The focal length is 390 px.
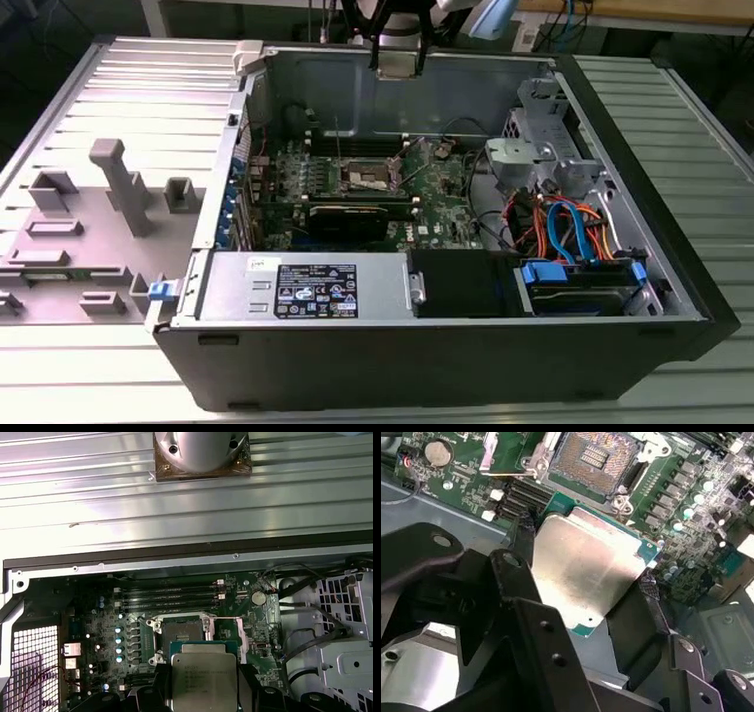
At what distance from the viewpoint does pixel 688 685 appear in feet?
0.316

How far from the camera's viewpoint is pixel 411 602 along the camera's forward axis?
0.100 m

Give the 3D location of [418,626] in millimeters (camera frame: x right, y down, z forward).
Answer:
(-41, 15, 104)

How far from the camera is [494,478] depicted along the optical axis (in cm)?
31.8

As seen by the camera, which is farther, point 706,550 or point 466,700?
point 706,550

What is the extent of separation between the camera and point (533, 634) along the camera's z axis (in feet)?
0.272

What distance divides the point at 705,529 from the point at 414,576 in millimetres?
303

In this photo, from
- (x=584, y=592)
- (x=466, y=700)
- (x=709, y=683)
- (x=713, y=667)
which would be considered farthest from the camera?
(x=713, y=667)

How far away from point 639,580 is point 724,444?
0.199 meters

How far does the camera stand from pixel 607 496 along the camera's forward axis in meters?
0.323

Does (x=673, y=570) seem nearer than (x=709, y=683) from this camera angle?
No

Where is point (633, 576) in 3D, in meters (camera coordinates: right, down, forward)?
(0.025, 0.002, 0.149)

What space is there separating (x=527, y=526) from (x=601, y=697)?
7.9 centimetres

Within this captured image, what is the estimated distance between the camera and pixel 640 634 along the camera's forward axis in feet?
0.434

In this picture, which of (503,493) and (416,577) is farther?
(503,493)

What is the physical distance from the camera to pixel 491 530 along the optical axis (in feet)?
1.098

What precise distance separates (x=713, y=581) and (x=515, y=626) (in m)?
0.303

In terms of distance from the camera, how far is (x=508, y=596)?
9.7 cm

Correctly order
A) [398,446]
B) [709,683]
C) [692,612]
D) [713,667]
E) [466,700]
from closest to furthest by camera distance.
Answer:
[466,700] → [709,683] → [713,667] → [398,446] → [692,612]

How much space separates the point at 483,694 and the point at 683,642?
0.071 meters

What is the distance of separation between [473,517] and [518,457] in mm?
67

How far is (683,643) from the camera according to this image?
0.397 ft

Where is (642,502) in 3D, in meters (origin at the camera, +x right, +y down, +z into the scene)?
(0.064, -0.059, 0.331)
